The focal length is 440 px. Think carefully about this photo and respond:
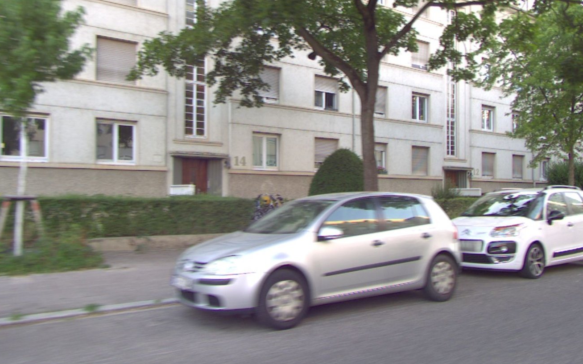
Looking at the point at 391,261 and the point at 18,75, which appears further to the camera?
the point at 18,75

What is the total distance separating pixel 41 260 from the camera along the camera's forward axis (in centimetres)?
758

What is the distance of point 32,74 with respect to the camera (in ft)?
25.3

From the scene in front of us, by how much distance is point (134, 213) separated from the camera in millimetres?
9994

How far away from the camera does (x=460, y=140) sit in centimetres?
2928

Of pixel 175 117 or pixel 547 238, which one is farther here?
pixel 175 117

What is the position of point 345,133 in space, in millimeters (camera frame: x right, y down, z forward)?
(2741, -2439, 23241)

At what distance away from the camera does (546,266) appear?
922 cm

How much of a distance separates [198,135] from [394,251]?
1436cm

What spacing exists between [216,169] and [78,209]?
32.3ft

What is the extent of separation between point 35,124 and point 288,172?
12.0 metres

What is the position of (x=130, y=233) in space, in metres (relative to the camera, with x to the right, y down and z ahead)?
(-3.72, 1.15, 9.84)

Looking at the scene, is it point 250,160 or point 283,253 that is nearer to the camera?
point 283,253

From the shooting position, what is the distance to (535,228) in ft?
27.5

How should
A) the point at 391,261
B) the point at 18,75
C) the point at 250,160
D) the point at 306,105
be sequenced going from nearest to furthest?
the point at 391,261
the point at 18,75
the point at 250,160
the point at 306,105

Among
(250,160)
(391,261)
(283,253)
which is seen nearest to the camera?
(283,253)

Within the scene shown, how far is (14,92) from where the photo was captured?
7333 millimetres

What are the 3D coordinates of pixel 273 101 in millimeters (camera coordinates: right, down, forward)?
(-890, -3604, 20498)

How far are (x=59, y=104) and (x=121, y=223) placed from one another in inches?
309

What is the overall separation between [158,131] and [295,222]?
44.2ft

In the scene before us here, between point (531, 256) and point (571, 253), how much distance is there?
1439 mm

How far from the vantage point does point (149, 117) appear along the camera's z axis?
17.1 m

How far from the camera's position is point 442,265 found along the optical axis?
6.27m
